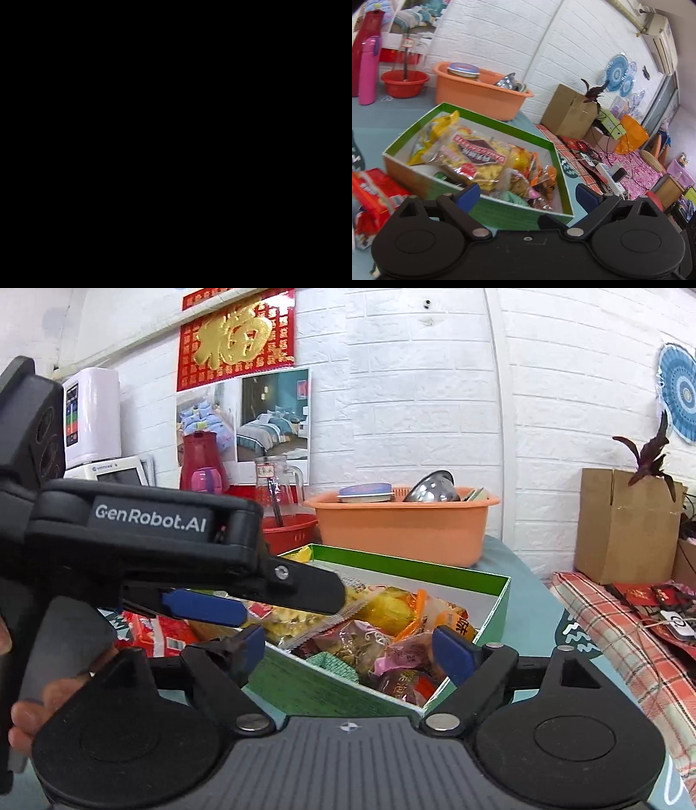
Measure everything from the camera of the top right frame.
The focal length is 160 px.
- farther target (the surface at <472, 188>, the green box at pixel <502, 211>): The green box at pixel <502, 211>.
- farther target (the surface at <623, 36>, the surface at <475, 134>): The surface at <623, 36>.
- farther target (the surface at <656, 189>, the surface at <537, 15>): The surface at <656, 189>.
- the green box at pixel <502, 211> to the surface at <656, 189> dist: 2.620 metres.
- camera range to the surface at <510, 111>: 0.493 metres.
